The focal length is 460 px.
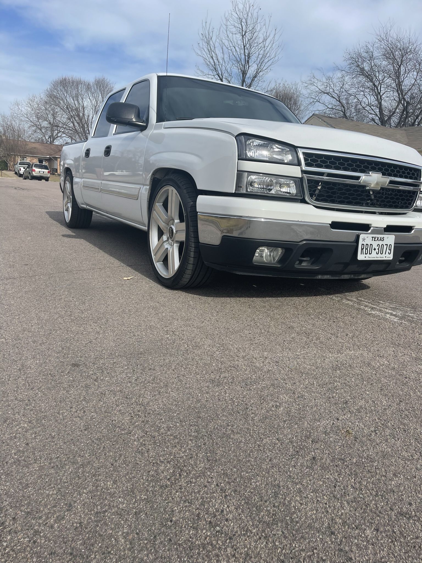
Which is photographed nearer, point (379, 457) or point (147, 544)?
point (147, 544)

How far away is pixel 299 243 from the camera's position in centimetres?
296

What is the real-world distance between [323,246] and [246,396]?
1349mm

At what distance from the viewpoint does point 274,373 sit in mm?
2301

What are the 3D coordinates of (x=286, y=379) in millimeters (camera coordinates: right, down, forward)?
(370, 477, 2238)

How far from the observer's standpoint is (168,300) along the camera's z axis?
341cm

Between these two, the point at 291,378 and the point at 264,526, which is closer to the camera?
the point at 264,526

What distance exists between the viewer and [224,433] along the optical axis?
1.76 m

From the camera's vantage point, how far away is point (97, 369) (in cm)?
224

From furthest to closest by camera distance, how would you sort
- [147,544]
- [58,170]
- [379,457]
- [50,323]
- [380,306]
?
1. [58,170]
2. [380,306]
3. [50,323]
4. [379,457]
5. [147,544]

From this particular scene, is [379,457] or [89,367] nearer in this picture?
[379,457]

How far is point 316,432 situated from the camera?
1.80 metres

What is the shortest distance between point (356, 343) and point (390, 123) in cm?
4637

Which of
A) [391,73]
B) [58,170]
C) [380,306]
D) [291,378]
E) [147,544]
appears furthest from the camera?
[58,170]

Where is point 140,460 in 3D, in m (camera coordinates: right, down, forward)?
(-0.24, 0.62, 1.58)

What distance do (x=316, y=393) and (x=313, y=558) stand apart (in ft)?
3.08

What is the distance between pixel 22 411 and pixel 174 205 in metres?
2.16

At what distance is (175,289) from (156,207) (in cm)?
74

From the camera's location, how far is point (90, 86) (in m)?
68.9

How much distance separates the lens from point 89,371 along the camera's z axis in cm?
221

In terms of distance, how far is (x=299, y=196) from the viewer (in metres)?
2.99

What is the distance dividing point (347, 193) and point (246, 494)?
7.40ft

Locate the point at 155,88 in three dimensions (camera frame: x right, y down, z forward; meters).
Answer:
(-0.52, -1.83, 4.33)
